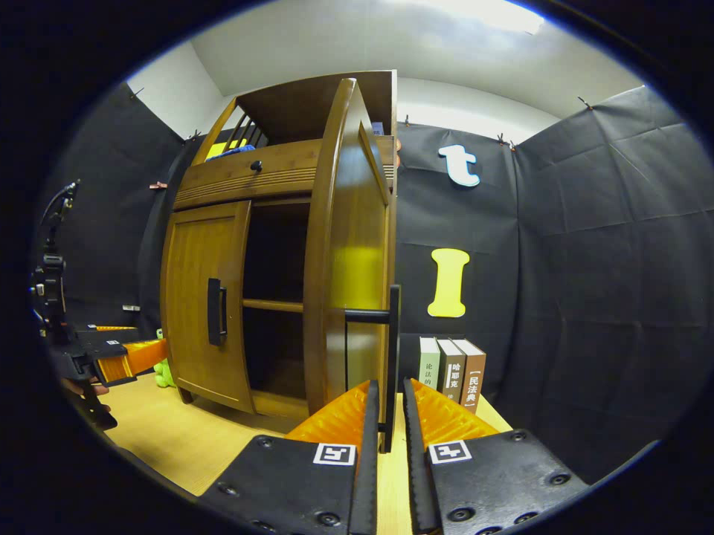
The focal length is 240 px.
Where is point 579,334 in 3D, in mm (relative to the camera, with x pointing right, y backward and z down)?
(791, -552, 272)

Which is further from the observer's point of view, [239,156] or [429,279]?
[429,279]

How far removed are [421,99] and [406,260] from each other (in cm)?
145.3

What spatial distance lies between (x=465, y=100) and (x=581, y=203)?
1487 mm

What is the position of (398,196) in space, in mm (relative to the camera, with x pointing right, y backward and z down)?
(183, -1041, -371)

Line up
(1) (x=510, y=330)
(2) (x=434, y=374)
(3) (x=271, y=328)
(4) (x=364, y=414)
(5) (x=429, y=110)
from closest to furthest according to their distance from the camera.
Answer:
(4) (x=364, y=414)
(2) (x=434, y=374)
(3) (x=271, y=328)
(1) (x=510, y=330)
(5) (x=429, y=110)

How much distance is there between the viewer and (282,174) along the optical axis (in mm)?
457

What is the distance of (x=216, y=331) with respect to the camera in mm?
396

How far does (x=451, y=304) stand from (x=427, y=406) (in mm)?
958

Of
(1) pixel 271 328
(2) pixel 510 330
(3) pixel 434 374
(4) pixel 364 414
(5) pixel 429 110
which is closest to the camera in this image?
(4) pixel 364 414

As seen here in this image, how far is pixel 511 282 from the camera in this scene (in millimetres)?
960

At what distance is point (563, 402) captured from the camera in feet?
1.665

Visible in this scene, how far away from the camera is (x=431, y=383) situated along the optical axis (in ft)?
1.498

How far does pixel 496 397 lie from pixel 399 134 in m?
1.681

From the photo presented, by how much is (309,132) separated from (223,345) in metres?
0.998

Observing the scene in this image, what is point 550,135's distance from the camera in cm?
70.8

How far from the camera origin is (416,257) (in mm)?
1003

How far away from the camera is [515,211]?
3.273 ft

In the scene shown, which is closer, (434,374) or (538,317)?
(434,374)

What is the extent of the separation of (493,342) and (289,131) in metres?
1.461

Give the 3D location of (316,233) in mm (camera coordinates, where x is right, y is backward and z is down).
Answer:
(-26, -150, -24)

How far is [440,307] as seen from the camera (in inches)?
38.21

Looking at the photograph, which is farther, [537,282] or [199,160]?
[537,282]
